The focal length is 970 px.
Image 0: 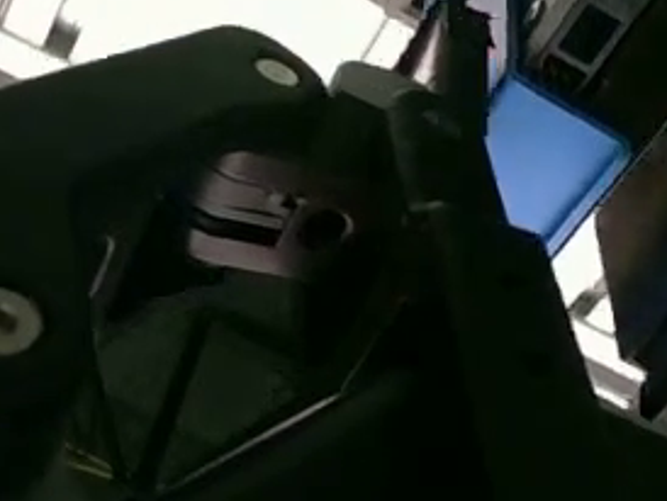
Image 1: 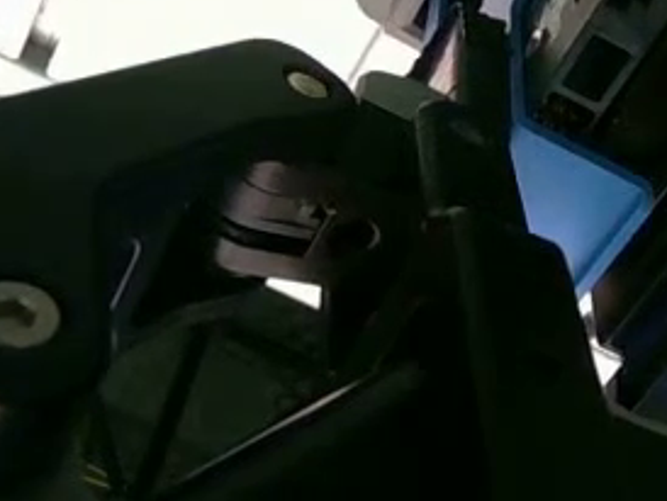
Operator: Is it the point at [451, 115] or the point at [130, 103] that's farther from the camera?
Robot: the point at [451, 115]
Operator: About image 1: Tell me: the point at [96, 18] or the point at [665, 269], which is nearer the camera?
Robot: the point at [665, 269]
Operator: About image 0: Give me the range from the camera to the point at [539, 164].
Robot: 13.5 cm
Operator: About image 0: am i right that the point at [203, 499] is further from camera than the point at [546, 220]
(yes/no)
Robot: no
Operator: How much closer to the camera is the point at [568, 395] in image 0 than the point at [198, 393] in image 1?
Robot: 130.8 cm
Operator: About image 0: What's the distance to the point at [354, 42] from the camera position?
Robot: 30.2 cm
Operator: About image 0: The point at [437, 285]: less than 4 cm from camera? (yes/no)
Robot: no
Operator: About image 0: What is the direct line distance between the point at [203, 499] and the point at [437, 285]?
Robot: 2.7 cm
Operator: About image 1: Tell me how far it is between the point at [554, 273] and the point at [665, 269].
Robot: 4.4 cm
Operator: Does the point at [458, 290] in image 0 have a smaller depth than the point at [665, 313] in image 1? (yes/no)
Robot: yes
